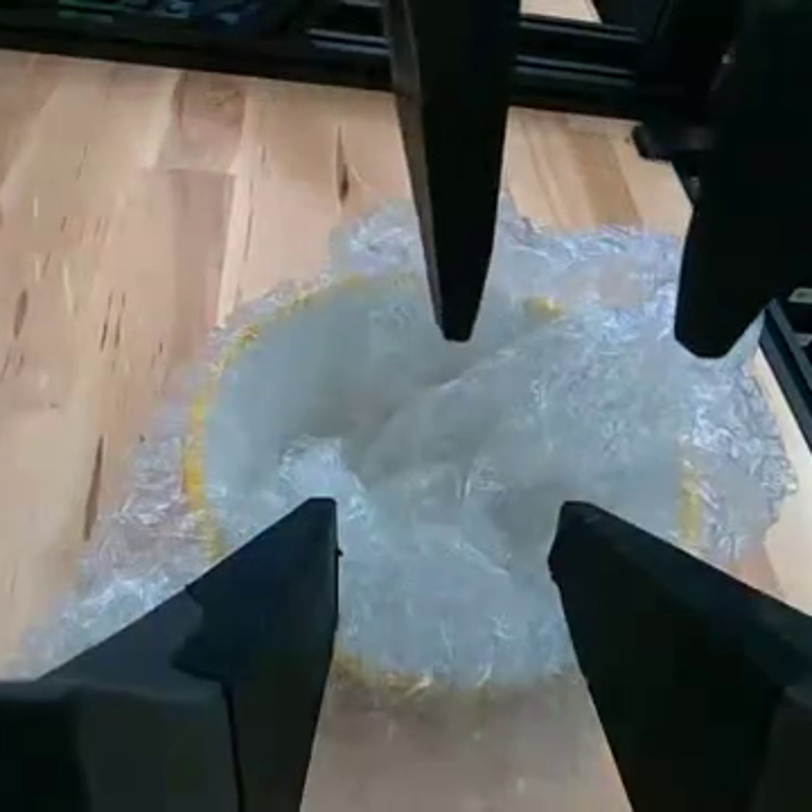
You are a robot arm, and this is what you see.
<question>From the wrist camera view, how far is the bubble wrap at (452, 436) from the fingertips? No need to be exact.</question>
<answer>38 millimeters in a straight line.</answer>
